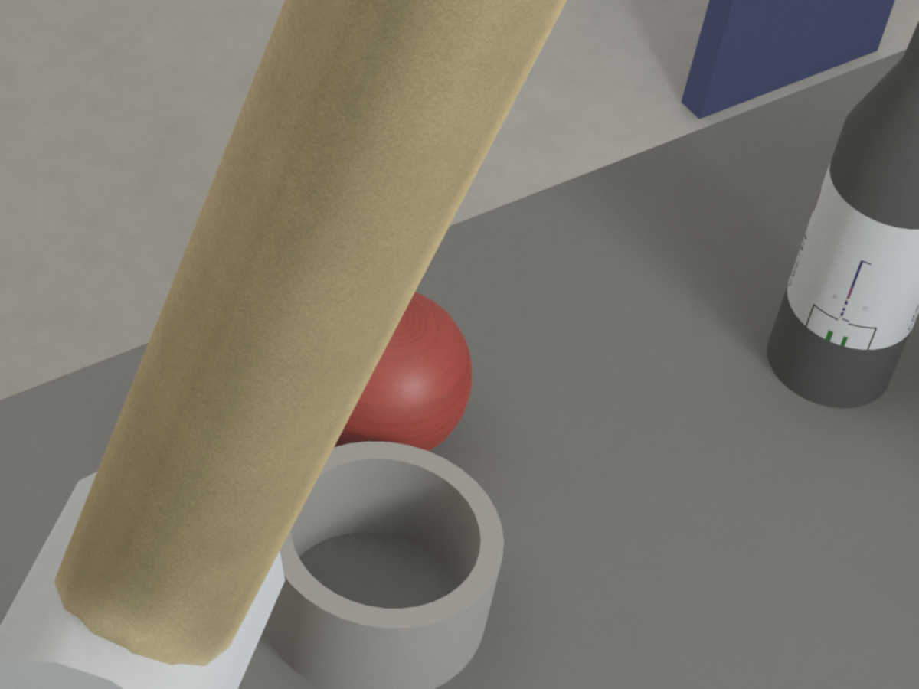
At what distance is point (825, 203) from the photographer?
0.994 metres

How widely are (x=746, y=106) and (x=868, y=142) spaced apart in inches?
62.38

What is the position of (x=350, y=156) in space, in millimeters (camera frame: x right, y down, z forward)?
(-26, -44, 533)

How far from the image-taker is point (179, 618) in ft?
2.235

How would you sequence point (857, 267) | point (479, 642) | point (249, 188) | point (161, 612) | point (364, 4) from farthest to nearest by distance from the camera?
point (857, 267) > point (479, 642) > point (161, 612) > point (249, 188) > point (364, 4)

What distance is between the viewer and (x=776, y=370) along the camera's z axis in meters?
1.061

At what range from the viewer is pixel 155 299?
2.193 meters

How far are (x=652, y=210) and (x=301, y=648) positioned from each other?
1.109ft

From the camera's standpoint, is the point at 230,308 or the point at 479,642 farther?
the point at 479,642

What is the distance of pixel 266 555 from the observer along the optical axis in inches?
26.50

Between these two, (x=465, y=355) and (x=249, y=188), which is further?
(x=465, y=355)

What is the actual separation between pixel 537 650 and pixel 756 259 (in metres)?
0.272

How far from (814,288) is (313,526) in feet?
0.826

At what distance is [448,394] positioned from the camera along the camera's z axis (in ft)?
3.128

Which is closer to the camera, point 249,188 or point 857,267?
point 249,188

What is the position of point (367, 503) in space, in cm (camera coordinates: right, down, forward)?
(-3.8, 6.6, 94.9)

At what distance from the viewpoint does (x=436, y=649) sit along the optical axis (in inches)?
35.08

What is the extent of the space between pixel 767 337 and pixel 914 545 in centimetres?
13.2

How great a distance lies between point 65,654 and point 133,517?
0.063 metres

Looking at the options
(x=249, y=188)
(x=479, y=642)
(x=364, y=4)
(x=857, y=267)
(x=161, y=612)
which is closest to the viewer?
(x=364, y=4)

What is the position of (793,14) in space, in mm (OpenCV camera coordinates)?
(362, -358, 2463)

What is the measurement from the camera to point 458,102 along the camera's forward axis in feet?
1.709

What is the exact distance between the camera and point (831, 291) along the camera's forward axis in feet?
3.310
